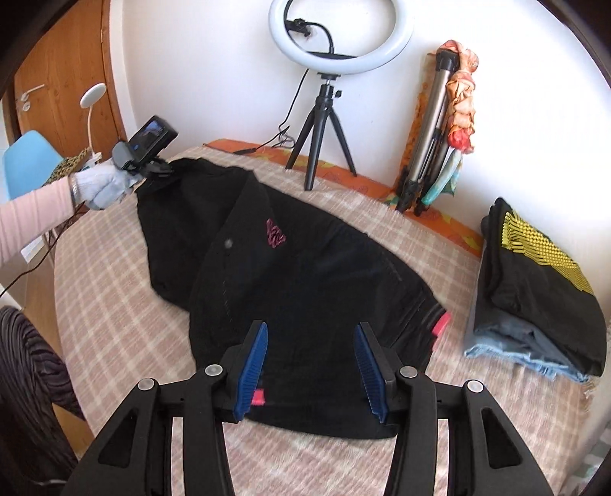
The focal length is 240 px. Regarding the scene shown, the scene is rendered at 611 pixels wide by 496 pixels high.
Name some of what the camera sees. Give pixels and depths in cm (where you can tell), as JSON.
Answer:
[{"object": "pink logo", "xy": [276, 233]}, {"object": "small tripod", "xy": [317, 133], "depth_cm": 37.6}, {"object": "scarf", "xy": [461, 99], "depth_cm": 21.3}, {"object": "beige checked blanket", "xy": [115, 305], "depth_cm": 24.9}]

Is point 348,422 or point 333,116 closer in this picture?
point 348,422

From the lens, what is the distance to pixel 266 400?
0.573 feet

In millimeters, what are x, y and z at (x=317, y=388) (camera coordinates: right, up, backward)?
(9, -116, -198)

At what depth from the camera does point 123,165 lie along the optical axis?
0.941ft

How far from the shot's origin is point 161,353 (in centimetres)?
21.6

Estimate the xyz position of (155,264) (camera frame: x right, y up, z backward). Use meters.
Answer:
(-0.216, 0.000, -0.284)

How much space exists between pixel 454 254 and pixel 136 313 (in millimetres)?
481

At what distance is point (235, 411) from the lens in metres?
0.060

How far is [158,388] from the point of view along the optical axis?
0.061 m

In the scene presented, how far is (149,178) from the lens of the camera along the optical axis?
1.138ft

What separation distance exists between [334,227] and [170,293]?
0.244 meters

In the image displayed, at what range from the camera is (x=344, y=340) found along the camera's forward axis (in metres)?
0.234

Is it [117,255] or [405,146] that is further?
[405,146]

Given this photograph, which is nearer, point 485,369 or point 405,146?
point 485,369

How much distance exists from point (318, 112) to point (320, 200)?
16.5cm

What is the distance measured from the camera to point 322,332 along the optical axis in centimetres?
23.9

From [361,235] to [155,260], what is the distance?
0.991 feet
